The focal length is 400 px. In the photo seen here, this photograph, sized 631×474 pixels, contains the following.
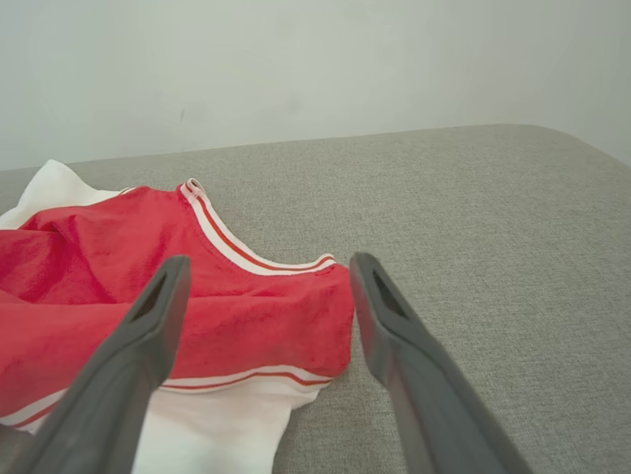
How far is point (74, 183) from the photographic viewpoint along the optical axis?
0.33 metres

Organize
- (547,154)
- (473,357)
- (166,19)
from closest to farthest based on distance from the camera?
(473,357) < (547,154) < (166,19)

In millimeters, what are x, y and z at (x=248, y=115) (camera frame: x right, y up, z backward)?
(-109, 196, -634)

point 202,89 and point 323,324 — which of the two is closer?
point 323,324

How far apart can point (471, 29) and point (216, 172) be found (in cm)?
46.5

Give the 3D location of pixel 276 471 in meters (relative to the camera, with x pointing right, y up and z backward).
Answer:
(-0.017, -0.100, -0.172)

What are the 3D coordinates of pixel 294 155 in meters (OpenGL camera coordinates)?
(-0.023, 0.088, -0.428)

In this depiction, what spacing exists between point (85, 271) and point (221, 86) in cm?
44.0

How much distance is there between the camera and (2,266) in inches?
9.29

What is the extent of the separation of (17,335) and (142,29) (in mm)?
542

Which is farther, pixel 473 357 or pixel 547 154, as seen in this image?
pixel 547 154

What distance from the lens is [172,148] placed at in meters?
0.65

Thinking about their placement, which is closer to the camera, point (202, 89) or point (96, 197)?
point (96, 197)

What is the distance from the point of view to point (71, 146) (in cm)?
62.8

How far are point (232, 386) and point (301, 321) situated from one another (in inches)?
1.76

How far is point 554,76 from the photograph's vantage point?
652 millimetres

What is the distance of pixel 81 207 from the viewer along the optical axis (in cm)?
29.6

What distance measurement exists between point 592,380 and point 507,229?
119 mm

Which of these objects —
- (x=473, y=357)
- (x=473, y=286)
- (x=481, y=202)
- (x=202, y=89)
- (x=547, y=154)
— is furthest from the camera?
(x=202, y=89)

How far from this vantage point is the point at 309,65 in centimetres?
60.4

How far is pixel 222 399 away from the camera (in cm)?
17.8

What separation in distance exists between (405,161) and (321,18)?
0.31m

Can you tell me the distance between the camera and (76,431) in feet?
0.20
